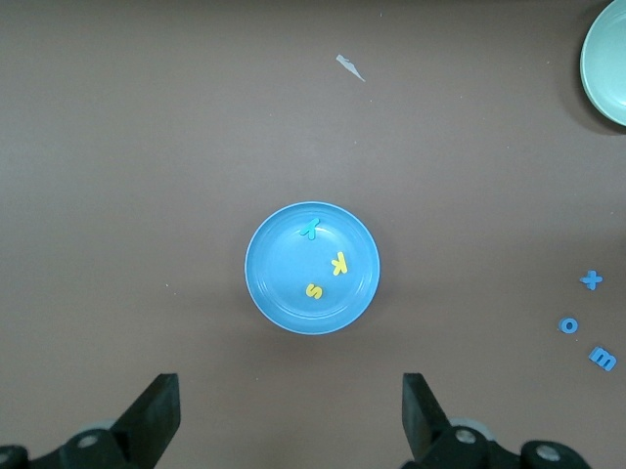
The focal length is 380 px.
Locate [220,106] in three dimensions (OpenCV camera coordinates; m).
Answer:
(-0.142, -0.198, 0.563)

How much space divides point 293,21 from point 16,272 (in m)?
0.57

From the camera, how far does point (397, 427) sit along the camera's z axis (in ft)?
1.97

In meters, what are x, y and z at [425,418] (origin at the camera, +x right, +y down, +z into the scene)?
(0.034, 0.056, 0.116)

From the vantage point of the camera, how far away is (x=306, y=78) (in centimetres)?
56.1

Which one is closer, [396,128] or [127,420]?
[127,420]

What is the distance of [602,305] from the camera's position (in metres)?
0.59

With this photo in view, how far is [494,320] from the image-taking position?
588mm

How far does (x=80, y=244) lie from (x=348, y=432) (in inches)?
20.09

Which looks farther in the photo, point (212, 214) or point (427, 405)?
point (212, 214)

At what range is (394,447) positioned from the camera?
1.973ft

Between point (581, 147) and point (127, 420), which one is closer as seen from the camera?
point (127, 420)

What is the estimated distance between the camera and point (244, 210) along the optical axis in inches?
22.62

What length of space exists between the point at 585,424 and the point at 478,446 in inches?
26.65

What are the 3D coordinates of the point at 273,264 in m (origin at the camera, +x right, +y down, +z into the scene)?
(-0.064, 0.039, 0.572)

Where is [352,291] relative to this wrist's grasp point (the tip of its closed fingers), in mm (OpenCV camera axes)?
(65, 18, 408)

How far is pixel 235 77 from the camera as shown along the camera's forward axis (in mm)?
560

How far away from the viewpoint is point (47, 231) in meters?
0.57

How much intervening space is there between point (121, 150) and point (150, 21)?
19.4 centimetres

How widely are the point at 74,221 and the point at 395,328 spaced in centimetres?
52.0

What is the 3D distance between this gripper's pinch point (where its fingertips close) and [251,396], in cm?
47.8

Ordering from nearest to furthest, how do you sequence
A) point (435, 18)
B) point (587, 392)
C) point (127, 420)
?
point (127, 420) < point (435, 18) < point (587, 392)

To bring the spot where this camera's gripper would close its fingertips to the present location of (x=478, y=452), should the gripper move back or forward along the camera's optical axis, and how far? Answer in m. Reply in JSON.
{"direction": "back", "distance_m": 0.067}

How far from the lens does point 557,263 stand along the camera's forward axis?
58.2 centimetres

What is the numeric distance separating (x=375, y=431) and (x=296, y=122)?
1.630 ft

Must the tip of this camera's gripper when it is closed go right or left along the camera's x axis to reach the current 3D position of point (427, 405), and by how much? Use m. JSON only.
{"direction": "right", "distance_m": 0.047}

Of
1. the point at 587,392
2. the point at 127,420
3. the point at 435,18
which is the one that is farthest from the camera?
the point at 587,392
